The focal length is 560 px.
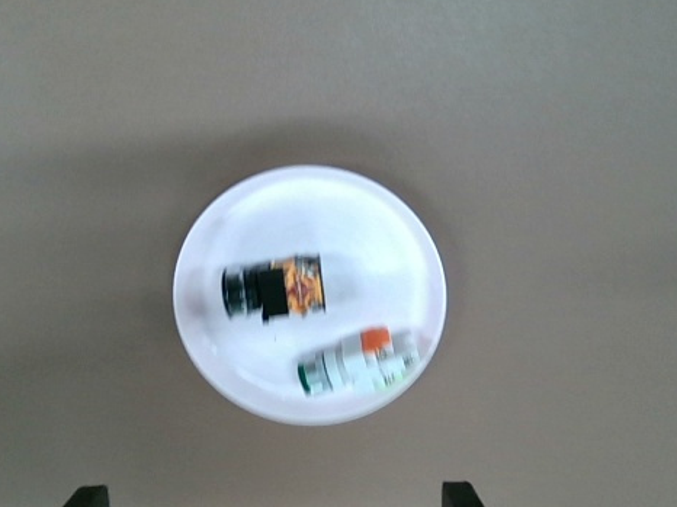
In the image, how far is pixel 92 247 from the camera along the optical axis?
0.386m

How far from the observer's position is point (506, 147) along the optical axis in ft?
1.218

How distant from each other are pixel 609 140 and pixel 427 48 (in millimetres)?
131

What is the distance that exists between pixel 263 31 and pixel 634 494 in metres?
0.443

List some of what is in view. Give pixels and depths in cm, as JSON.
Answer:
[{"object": "switch", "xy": [270, 288], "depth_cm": 36.4}]

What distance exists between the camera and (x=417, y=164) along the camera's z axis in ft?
1.227

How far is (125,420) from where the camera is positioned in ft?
1.388

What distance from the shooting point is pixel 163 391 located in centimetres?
41.7

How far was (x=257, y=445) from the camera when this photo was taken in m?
0.430

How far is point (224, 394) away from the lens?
41.8 cm

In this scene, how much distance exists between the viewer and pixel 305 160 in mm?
373

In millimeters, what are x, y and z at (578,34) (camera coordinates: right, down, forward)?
(145, -132, 353)

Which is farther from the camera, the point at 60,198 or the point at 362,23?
the point at 60,198

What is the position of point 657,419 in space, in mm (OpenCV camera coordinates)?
(241, 126, 426)

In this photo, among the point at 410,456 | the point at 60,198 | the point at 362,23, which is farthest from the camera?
the point at 410,456

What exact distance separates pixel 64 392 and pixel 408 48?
350 millimetres

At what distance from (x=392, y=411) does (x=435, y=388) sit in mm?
37

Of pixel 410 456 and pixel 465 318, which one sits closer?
pixel 465 318
